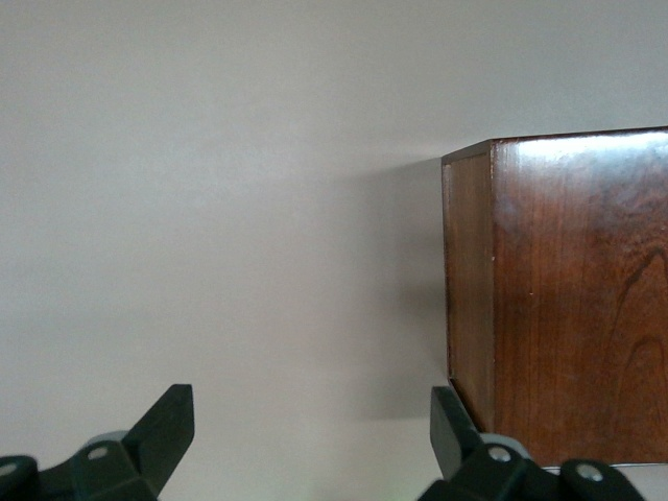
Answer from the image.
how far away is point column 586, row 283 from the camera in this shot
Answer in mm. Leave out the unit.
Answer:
395
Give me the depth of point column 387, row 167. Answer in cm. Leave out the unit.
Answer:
59.3
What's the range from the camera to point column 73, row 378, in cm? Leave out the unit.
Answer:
66.4
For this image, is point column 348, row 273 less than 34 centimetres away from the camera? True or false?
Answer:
False.
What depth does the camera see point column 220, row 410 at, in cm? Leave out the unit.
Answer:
66.3
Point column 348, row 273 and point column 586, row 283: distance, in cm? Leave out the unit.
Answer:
32.0
